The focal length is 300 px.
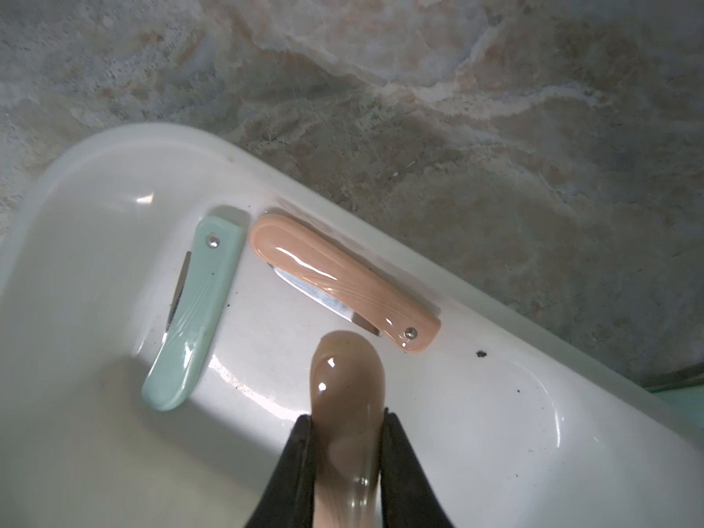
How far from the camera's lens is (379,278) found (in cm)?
14.1

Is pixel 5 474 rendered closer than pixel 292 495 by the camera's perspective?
No

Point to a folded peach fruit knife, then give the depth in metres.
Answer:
(346, 379), 0.087 metres

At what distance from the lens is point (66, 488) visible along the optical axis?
0.123 meters

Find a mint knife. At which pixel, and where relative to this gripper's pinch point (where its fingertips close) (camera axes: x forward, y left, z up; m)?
(186, 310), offset (0.045, 0.076, 0.029)

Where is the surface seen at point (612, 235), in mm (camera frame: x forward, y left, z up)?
(151, -128, 13)

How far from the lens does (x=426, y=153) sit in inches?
5.62

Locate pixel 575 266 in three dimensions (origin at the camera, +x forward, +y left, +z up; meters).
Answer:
(0.153, -0.111, -0.001)

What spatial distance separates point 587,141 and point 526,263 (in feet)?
0.197

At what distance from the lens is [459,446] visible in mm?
160

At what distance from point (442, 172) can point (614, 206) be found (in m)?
0.085

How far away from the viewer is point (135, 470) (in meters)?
0.141

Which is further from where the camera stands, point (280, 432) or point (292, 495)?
point (280, 432)

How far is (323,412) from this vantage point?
0.088 meters

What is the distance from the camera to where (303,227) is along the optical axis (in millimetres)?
135

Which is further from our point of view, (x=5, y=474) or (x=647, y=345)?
(x=647, y=345)

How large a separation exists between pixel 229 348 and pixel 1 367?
8.2cm

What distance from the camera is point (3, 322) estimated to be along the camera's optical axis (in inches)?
3.88

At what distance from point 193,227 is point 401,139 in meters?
0.107
